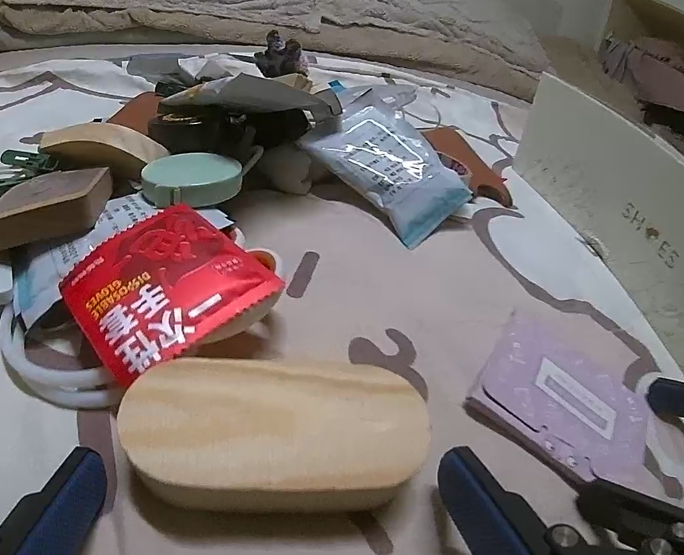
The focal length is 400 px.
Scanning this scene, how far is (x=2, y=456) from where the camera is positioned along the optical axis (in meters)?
0.08

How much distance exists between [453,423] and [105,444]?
122 millimetres

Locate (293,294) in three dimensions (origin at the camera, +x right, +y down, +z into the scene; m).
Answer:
(-0.021, 0.007, 0.170)

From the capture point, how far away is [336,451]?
0.306 ft

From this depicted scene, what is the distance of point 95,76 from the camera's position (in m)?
0.34

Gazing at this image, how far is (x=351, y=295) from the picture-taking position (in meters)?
0.18

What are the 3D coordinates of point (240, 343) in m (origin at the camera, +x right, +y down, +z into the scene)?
(-0.037, 0.024, 0.144)

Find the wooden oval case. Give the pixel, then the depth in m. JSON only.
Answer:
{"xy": [273, 435], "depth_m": 0.092}

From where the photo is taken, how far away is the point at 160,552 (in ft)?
0.27

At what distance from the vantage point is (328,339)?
156mm

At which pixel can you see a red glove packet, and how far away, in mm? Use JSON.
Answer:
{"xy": [169, 289], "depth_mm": 122}

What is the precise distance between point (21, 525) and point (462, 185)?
24.6 centimetres

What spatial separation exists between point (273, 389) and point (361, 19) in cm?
86.5

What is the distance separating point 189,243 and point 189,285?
22mm

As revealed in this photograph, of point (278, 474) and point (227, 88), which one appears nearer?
point (278, 474)

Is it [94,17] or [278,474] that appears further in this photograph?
[94,17]

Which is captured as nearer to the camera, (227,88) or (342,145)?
(227,88)

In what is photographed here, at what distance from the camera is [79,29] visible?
55.2cm

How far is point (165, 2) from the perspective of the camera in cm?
60.5
